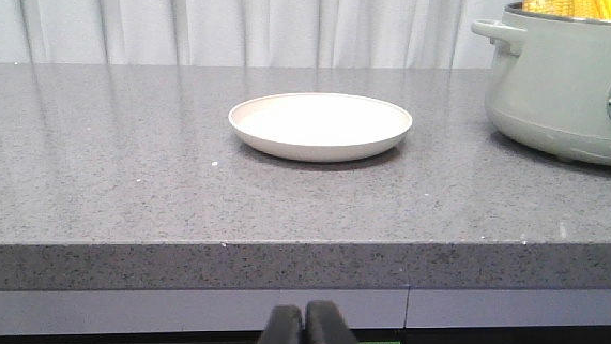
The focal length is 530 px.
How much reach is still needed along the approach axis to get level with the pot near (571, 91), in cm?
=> 37.5cm.
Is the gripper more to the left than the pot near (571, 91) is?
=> Yes.
